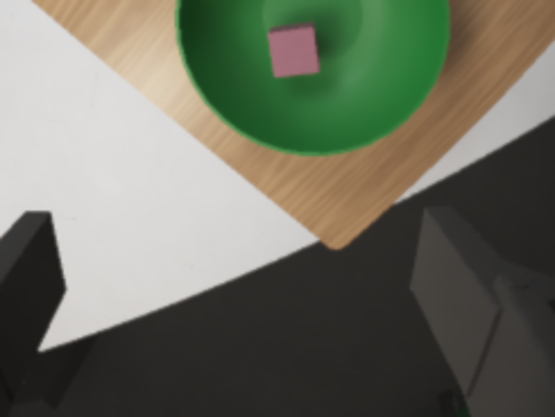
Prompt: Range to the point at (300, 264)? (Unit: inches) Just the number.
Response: 57.7

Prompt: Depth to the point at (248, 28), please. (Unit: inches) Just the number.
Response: 13.6

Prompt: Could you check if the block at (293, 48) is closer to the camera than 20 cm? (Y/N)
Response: N.

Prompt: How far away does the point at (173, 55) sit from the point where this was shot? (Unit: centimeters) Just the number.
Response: 36.6

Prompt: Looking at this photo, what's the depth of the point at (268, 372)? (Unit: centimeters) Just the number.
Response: 171.5

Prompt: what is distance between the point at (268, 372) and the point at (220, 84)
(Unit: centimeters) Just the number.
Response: 153.8

